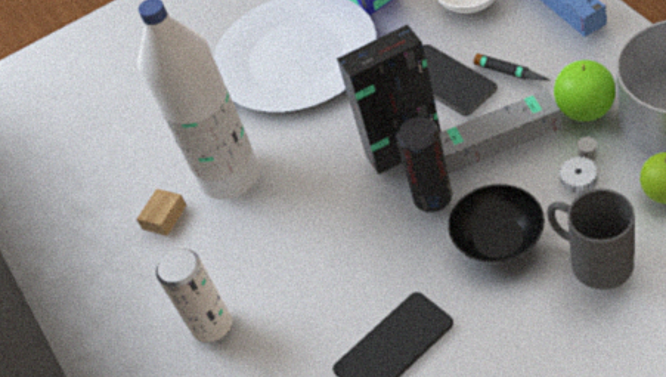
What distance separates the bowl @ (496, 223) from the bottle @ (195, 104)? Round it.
roughly 0.4 meters

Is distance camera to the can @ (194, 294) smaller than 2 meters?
yep

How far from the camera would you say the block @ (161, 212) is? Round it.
roughly 1.4 meters

